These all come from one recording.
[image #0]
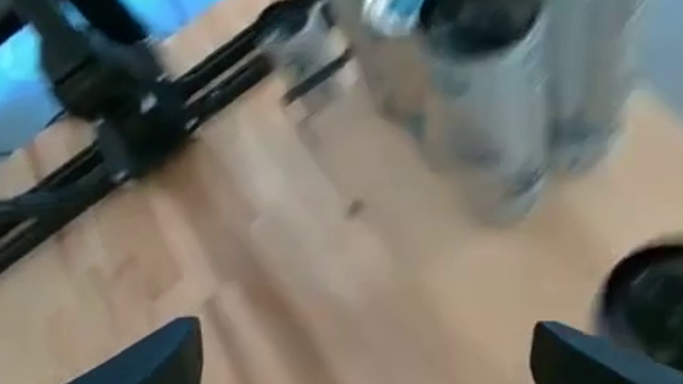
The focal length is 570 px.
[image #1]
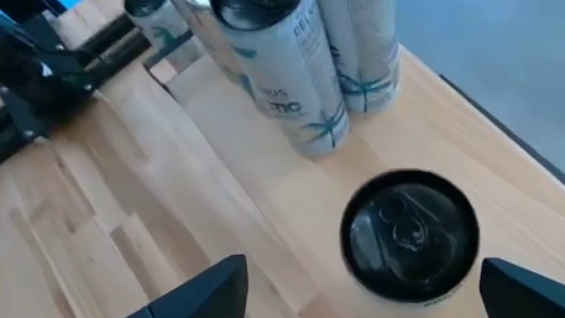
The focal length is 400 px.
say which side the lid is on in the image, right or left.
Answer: right
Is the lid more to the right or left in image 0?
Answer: right
